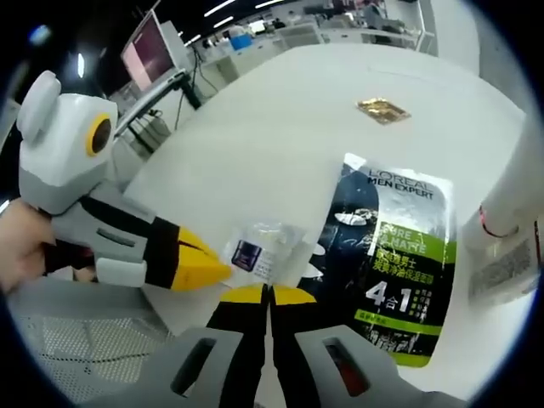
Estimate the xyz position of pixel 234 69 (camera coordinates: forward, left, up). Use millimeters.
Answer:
(2292, 567, 2215)

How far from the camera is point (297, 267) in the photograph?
0.413 feet

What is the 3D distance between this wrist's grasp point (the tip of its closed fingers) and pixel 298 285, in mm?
15

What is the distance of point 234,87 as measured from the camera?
1.548 feet

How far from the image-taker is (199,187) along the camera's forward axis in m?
0.22

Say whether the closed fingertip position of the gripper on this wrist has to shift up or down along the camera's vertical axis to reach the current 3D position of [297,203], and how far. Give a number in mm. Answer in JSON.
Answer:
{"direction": "up", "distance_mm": 57}

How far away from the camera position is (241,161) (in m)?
0.22

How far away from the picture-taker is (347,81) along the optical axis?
277mm

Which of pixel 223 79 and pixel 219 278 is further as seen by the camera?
pixel 223 79

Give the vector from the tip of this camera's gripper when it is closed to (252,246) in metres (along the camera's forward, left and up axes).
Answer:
(0.021, 0.025, 0.021)

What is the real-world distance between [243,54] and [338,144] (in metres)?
2.73

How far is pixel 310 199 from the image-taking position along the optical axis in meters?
0.16

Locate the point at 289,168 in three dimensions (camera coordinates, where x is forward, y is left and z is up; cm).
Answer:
(18.5, -2.1, 3.8)

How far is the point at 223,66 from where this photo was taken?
2386mm

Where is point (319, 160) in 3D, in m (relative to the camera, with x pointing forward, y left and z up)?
(0.178, -0.052, 0.046)

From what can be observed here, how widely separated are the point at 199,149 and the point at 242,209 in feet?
0.58

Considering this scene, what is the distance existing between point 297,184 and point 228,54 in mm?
3097

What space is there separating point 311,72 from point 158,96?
1.314ft

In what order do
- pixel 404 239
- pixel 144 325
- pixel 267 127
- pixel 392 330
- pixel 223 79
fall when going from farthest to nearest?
pixel 223 79, pixel 267 127, pixel 144 325, pixel 404 239, pixel 392 330

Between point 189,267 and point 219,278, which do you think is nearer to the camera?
point 189,267

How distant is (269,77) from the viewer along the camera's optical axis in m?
0.42

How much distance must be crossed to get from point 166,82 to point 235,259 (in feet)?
1.56

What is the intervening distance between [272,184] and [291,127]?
101 millimetres

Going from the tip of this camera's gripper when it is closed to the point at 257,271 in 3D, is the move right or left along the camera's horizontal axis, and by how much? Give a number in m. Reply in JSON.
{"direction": "left", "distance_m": 0.020}

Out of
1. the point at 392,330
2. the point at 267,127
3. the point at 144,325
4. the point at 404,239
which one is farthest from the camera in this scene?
the point at 267,127

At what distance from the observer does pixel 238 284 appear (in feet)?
0.44

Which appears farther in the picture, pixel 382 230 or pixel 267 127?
pixel 267 127
